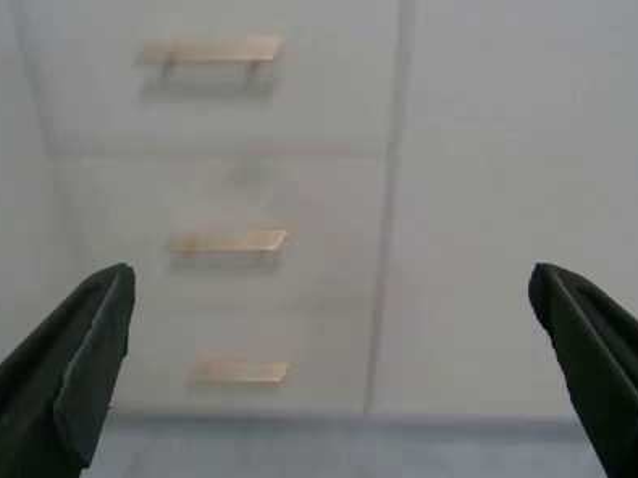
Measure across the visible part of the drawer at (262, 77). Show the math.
Physical size ~ 40.1 cm
Edges: (37, 77), (391, 77)
Apparent size = 391 - 37 = 354 px
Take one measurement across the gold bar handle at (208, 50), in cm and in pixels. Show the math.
Physical size ~ 15.5 cm
Edges: (139, 52), (280, 49)
Apparent size = sqrt((280 - 139)**2 + (52 - 49)**2) = 141 px
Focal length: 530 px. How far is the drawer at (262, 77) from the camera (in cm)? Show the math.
Distance from the camera = focal length * physical size / apparent size = 530 * 40.1 / 354 = 60.0 cm
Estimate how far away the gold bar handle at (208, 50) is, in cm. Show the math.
Distance from the camera = focal length * physical size / apparent size = 530 * 15.5 / 141 = 58.3 cm
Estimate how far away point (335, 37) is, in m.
0.571
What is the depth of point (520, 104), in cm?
61.2
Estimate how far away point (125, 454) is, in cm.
92.5
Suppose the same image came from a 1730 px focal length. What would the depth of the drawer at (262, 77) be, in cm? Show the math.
Distance from the camera = focal length * physical size / apparent size = 1730 * 40.1 / 354 = 196.0 cm
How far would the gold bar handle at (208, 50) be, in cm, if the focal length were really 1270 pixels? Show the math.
Distance from the camera = focal length * physical size / apparent size = 1270 * 15.5 / 141 = 139.6 cm
